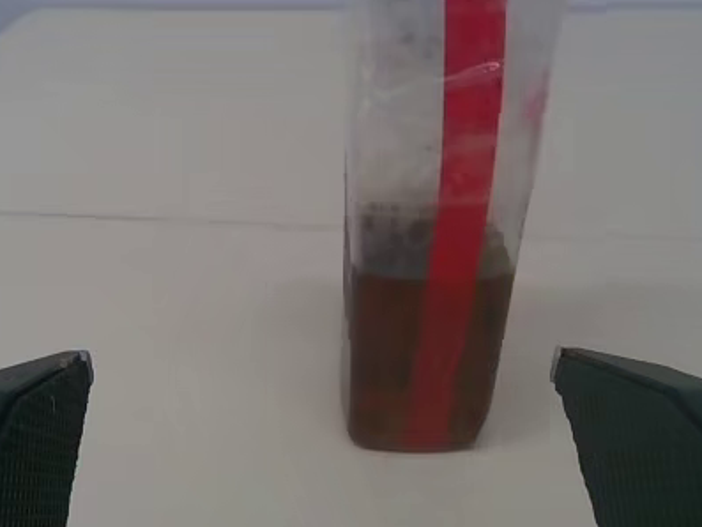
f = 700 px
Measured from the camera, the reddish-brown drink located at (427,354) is 19 centimetres away.
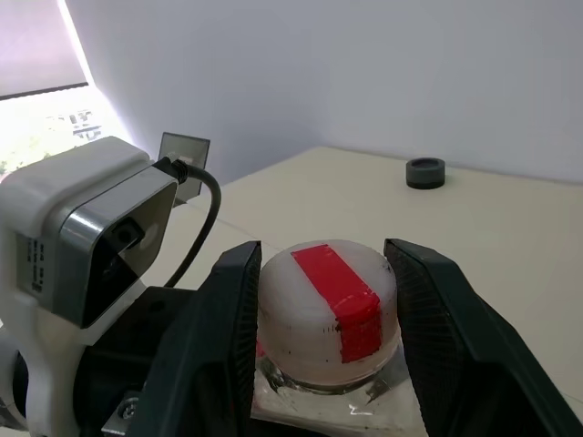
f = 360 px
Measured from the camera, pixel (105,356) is 11 centimetres away.
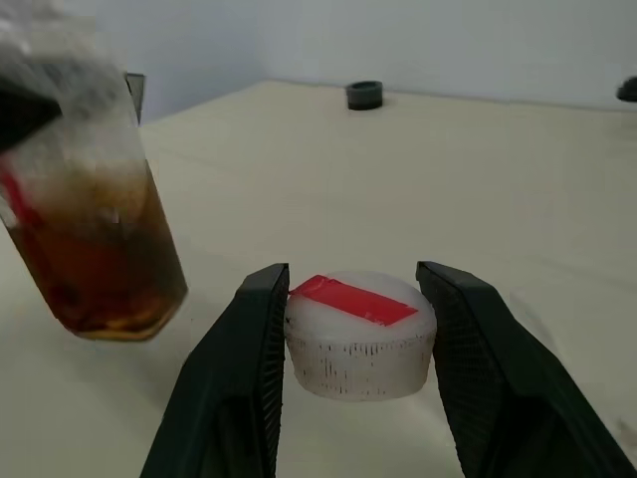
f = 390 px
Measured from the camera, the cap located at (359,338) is 8 centimetres away.
